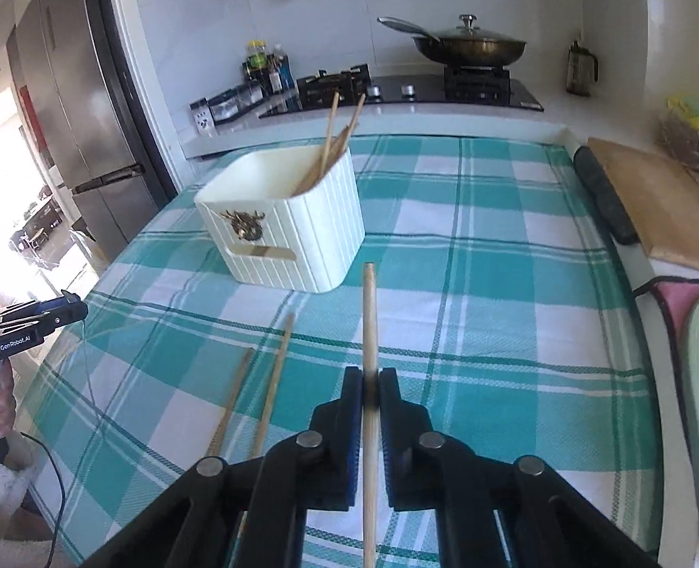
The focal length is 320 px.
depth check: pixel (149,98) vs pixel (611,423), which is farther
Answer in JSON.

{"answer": "pixel (149,98)"}

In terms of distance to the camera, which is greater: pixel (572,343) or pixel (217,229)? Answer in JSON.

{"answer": "pixel (217,229)"}

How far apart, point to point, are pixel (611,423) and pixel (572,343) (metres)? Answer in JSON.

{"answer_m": 0.091}

